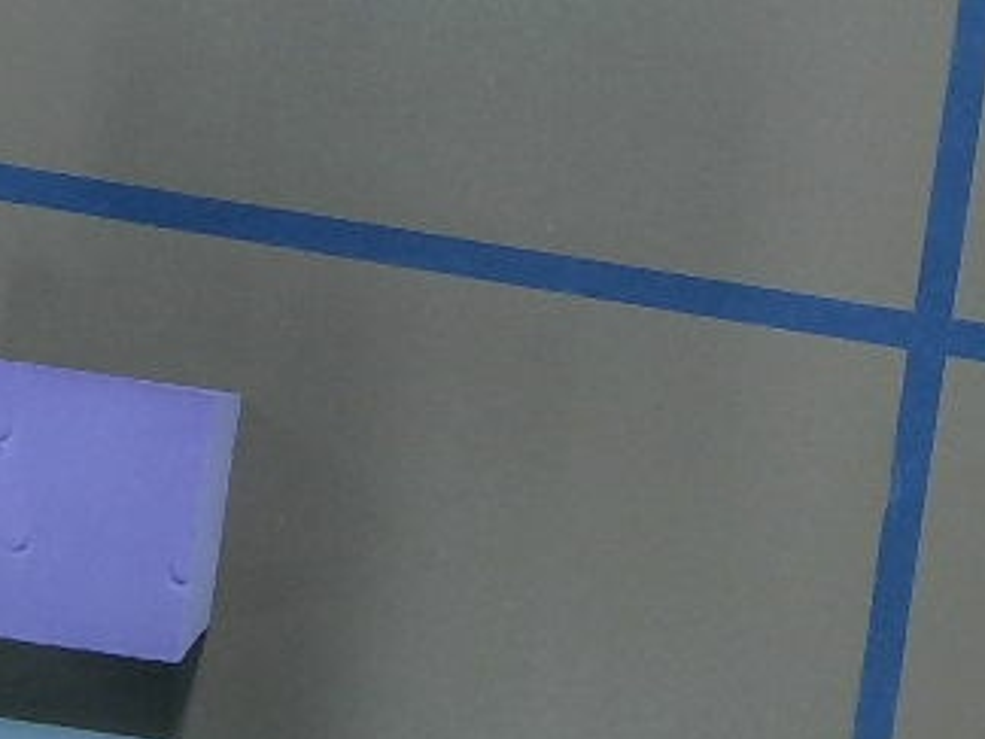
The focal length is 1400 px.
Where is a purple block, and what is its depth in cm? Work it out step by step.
Pixel: (74, 515)
Edges: (55, 642), (94, 374)
Apparent size = sqrt((94 - 55)**2 + (642 - 374)**2) = 271 px
Actual size ~ 5.9 cm
Distance from the camera = focal length * actual size / apparent size = 1400 * 5.9 / 271 = 30.5 cm
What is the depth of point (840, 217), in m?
0.373
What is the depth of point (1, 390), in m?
0.313
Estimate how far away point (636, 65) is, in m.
0.377
